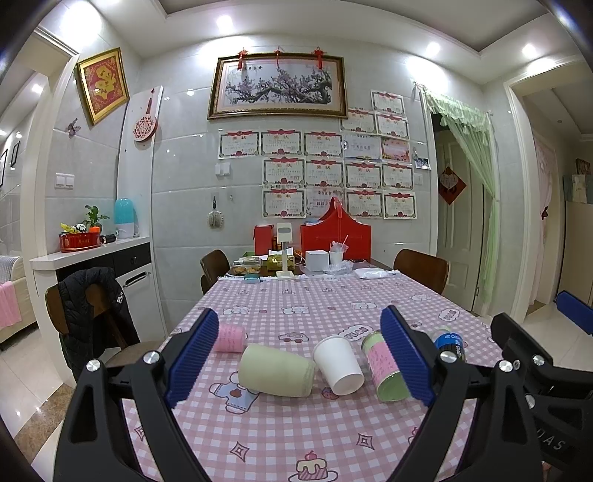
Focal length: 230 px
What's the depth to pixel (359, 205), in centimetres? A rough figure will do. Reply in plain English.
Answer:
In this image, the depth of pixel (359, 205) is roughly 147 cm.
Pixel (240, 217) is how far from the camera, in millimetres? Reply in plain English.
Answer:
The camera is separated from pixel (240, 217) by 1427 mm.
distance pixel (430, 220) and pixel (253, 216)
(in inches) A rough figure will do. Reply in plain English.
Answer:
Pixel (430, 220) and pixel (253, 216) sit about 51 in from each other.
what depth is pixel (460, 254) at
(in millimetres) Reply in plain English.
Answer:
Pixel (460, 254) is at a depth of 1994 mm.
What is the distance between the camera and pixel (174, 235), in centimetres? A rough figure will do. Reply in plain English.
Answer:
The camera sees pixel (174, 235) at a depth of 141 cm.
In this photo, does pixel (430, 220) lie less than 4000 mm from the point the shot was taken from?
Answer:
yep
